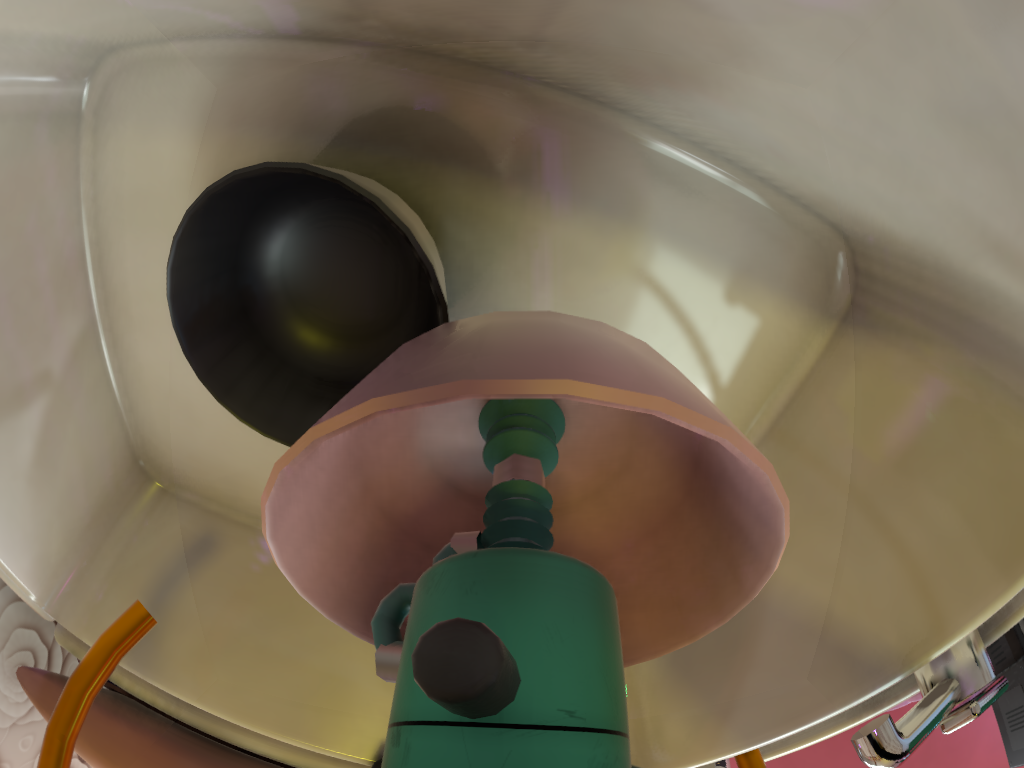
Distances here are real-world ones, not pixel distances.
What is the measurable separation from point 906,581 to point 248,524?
41.7 centimetres

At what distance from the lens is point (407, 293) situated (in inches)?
7.21

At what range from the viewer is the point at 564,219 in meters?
0.17

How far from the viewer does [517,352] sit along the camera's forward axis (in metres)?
0.06

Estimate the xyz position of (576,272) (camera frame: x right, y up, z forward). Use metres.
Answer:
(0.027, 0.047, 0.178)

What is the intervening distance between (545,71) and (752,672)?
11.63 inches

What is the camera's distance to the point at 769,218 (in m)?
0.16

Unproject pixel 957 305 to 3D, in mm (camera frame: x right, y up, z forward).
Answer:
(174, 31, 105)

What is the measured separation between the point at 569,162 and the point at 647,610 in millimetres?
159

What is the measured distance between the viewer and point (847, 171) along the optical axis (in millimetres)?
86

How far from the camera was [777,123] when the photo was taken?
0.08 m

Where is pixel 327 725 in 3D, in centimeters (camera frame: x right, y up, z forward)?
(-12.6, -23.2, 21.4)

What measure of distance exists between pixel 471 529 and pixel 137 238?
0.23 metres

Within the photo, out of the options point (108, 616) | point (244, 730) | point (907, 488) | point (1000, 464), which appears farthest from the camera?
point (244, 730)

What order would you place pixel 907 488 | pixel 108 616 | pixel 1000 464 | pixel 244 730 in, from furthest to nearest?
pixel 244 730 > pixel 108 616 > pixel 907 488 > pixel 1000 464

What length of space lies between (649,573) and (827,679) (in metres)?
0.14

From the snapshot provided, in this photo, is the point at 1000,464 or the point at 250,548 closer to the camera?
the point at 1000,464

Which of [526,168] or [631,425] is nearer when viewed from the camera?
[631,425]

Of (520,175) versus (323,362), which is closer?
(520,175)

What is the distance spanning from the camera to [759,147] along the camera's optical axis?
10.9 cm

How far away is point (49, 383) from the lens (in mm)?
161

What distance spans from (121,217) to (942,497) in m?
0.41

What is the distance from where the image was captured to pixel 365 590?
0.11m
